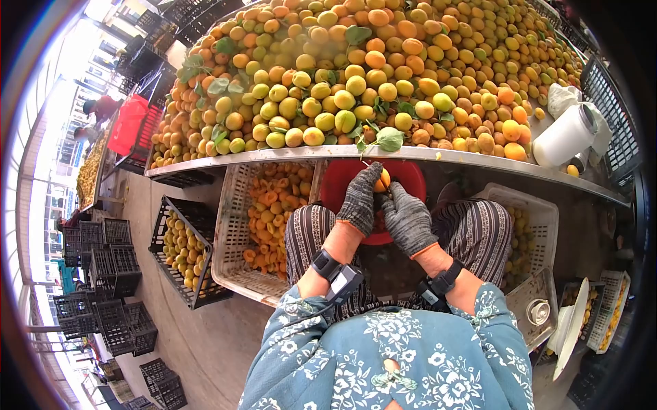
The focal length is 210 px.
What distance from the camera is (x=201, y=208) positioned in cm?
104.1

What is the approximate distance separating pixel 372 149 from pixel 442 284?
28.1 centimetres

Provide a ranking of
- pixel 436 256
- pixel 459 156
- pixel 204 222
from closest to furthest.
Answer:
pixel 436 256 < pixel 459 156 < pixel 204 222

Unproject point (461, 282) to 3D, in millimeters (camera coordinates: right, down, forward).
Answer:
(221, 106, 282)

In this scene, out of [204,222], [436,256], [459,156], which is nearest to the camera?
[436,256]

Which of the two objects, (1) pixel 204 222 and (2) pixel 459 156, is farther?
(1) pixel 204 222

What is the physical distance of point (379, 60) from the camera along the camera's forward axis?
35.8cm

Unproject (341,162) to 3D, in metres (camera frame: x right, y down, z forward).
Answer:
(0.043, -0.164, 0.613)

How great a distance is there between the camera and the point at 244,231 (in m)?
0.836

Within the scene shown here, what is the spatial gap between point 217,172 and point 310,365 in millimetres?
1058

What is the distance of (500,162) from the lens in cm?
32.8

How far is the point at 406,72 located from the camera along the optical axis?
37.3cm

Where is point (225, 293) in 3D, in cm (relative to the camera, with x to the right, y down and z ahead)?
(-49.8, 37.2, 90.5)

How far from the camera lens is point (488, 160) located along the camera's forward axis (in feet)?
1.092

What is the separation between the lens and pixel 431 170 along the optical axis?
2.600ft

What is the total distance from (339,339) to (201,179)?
3.666ft

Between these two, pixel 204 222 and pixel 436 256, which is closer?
pixel 436 256

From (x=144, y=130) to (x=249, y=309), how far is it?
3.271 feet

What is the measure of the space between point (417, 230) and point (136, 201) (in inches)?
84.50

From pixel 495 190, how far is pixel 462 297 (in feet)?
1.335

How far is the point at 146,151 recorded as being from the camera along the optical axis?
23.61 inches

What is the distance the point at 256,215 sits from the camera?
79.4 centimetres
